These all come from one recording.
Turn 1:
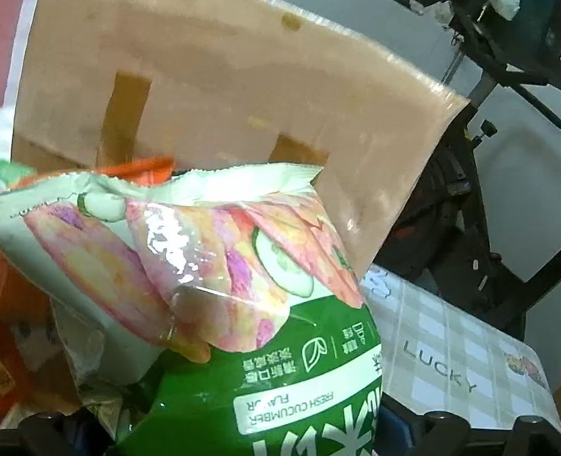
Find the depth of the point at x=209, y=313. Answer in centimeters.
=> 8.3
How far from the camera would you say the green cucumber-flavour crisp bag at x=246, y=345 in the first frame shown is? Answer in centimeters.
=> 8.5
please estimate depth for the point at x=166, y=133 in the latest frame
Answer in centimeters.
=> 23.7
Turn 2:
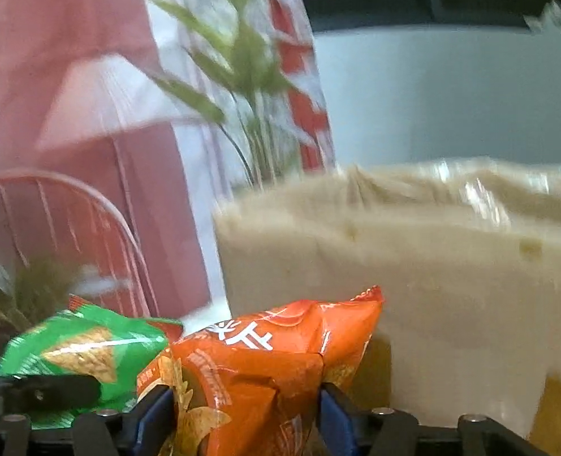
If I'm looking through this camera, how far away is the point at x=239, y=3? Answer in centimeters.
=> 73.2
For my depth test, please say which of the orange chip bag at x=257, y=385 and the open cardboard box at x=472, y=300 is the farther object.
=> open cardboard box
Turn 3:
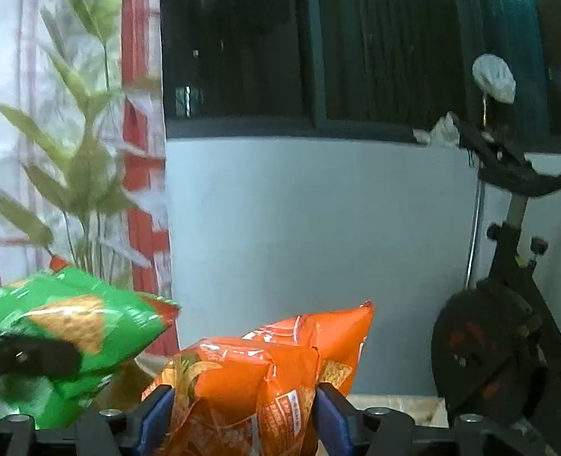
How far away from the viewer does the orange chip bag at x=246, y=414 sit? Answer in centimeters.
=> 12.3
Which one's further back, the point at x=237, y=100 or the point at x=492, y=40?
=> point at x=492, y=40
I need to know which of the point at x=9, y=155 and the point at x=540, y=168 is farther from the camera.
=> point at x=540, y=168
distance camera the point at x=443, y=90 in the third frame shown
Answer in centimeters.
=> 162.0
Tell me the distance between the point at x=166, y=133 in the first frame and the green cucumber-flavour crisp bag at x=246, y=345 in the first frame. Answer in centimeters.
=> 18.2
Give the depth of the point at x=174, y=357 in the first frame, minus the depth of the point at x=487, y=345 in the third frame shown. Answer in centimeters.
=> -106.8
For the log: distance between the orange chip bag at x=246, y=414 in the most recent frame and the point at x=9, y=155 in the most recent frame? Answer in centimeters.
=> 62.7
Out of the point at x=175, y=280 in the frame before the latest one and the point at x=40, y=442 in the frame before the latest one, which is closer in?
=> point at x=40, y=442 in the frame before the latest one
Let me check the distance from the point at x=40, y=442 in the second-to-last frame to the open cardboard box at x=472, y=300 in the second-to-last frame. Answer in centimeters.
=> 17.1
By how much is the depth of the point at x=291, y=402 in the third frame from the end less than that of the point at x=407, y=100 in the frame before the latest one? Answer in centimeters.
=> 111.6
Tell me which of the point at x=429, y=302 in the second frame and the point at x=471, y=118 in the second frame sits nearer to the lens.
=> point at x=429, y=302 in the second frame
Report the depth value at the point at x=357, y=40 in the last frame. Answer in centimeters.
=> 151.5
